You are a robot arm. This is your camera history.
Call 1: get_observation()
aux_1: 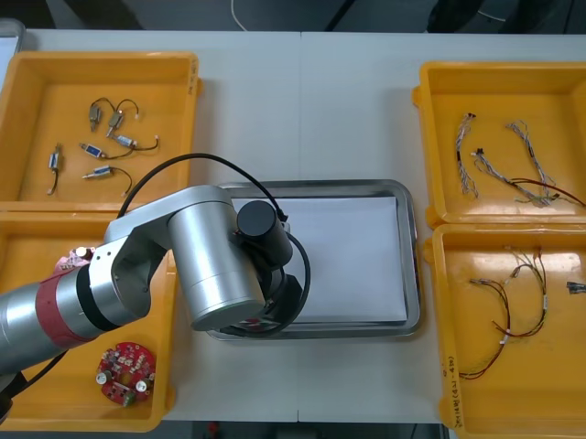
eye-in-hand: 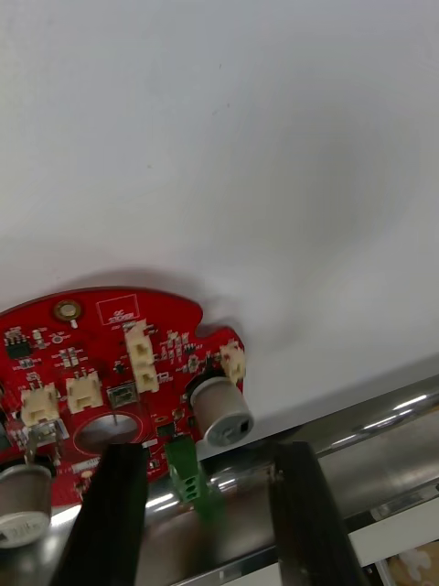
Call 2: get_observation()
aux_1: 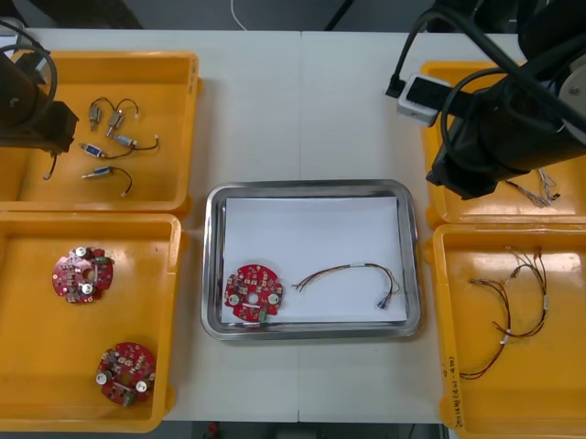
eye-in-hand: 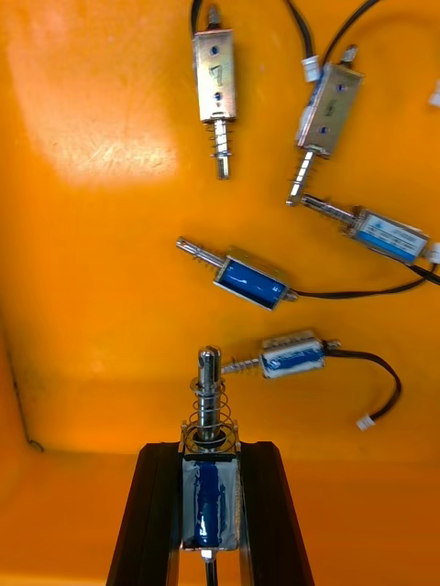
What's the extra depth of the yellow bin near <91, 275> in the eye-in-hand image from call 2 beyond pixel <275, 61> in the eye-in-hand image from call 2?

about 0.034m

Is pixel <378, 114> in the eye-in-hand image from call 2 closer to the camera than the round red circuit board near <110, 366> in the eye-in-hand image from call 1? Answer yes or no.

no

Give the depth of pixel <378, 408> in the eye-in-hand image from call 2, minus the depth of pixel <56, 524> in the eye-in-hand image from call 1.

0.059m

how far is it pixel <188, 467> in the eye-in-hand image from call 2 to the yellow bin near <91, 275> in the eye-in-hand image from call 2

about 0.111m

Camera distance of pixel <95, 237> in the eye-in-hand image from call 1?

about 0.096m

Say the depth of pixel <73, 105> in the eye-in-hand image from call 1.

about 0.082m

